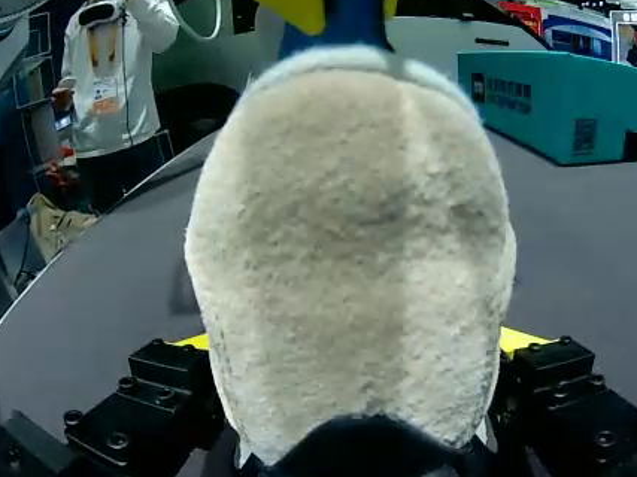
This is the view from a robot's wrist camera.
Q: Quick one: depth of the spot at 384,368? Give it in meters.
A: 0.052
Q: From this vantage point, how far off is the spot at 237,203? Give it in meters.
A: 0.052
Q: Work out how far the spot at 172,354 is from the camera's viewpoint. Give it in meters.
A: 0.077
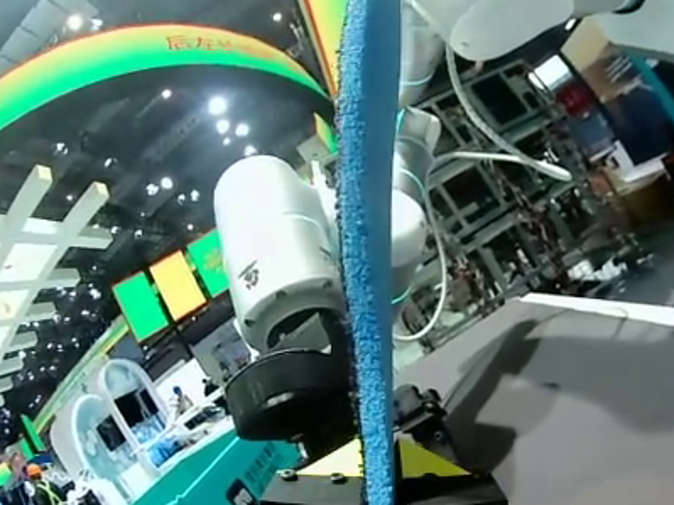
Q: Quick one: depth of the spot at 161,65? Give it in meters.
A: 3.537
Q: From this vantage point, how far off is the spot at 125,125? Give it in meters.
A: 4.536
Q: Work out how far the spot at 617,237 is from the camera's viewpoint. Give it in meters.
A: 2.146
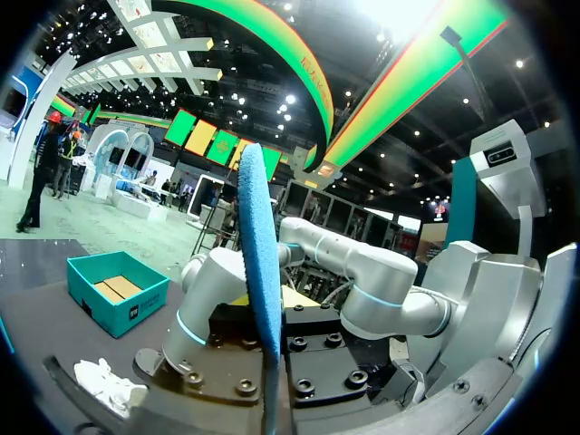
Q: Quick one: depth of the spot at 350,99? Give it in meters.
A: 4.442
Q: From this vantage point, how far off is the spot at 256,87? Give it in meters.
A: 4.878
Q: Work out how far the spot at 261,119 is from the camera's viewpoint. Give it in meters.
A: 6.289
